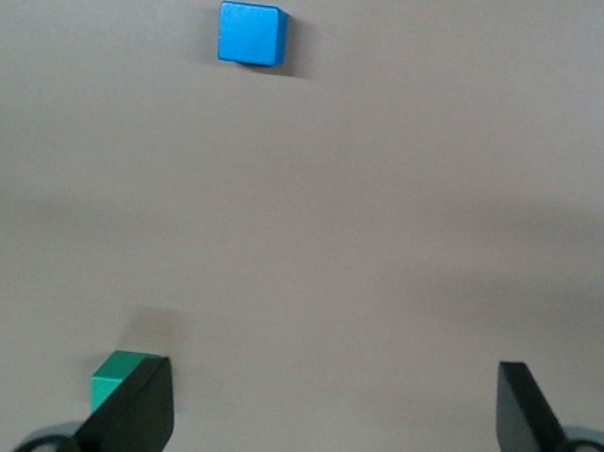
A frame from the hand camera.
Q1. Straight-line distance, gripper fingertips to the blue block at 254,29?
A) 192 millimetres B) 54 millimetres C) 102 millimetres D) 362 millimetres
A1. D

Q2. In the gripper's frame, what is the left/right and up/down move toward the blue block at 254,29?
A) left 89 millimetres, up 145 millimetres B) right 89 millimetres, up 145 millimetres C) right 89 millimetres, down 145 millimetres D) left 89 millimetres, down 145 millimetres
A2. A

